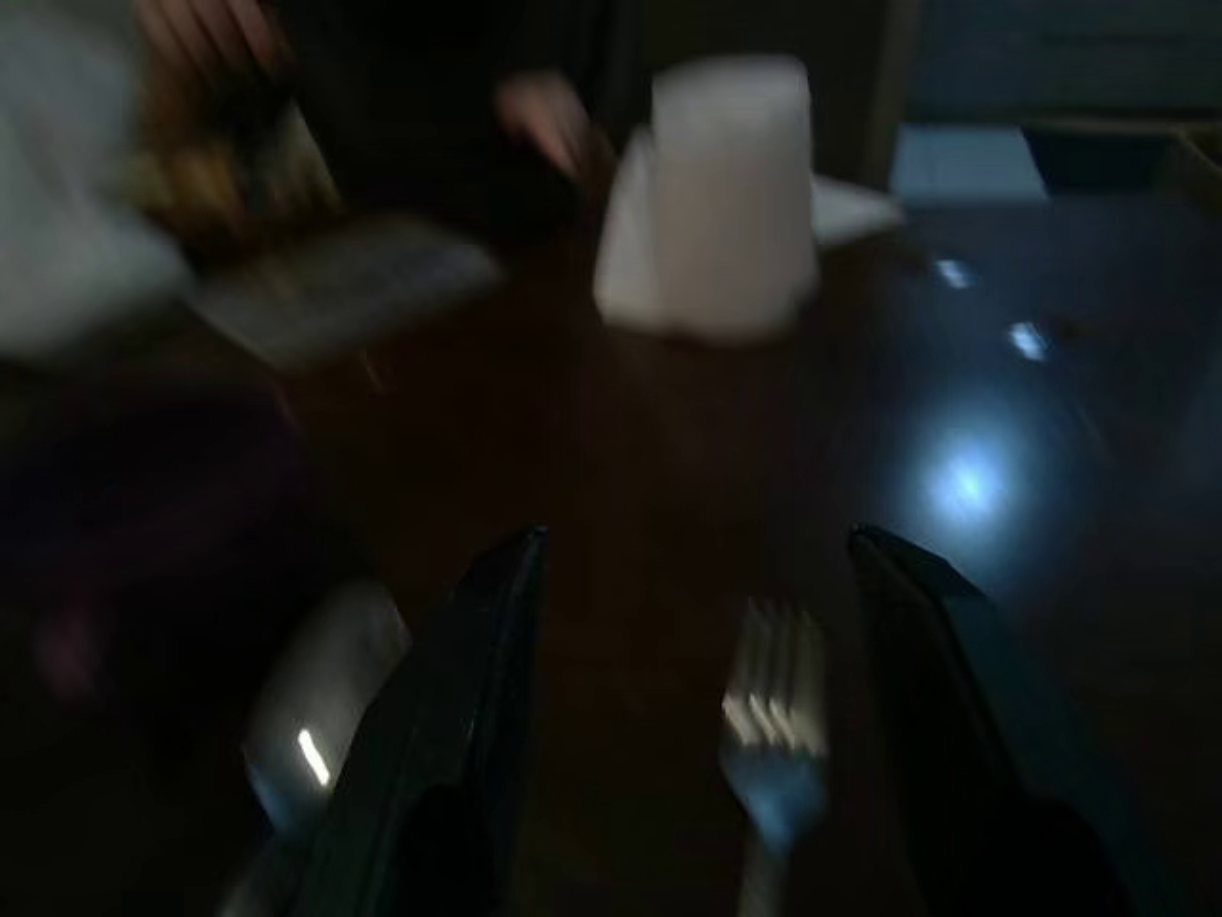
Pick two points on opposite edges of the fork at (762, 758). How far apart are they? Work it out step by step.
Actual size ≈ 2.7 cm
Edge pixels: (720, 758), (825, 758)
Size in the image = 825 - 720 = 105 px
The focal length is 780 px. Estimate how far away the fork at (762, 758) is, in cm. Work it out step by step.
Distance from the camera = focal length × actual size / size in the image = 780 × 2.7 / 105 = 20.1 cm
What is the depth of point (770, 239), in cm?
38.1
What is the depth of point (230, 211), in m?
0.530
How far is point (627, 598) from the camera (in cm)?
25.1
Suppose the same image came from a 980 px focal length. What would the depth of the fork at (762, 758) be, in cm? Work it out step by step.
Distance from the camera = focal length × actual size / size in the image = 980 × 2.7 / 105 = 25.2 cm
